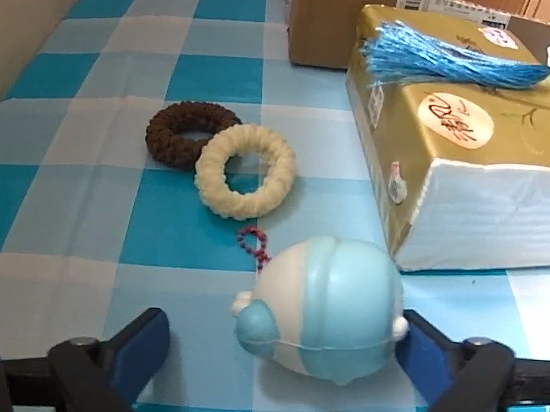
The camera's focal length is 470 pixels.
More than 20 millimetres wide: is that true of the blue-and-white squishy toy?
1: Yes
2: No
1: Yes
closer to camera: the blue-and-white squishy toy or the blue tassel at x=401, y=54?
1: the blue tassel
2: the blue-and-white squishy toy
2: the blue-and-white squishy toy
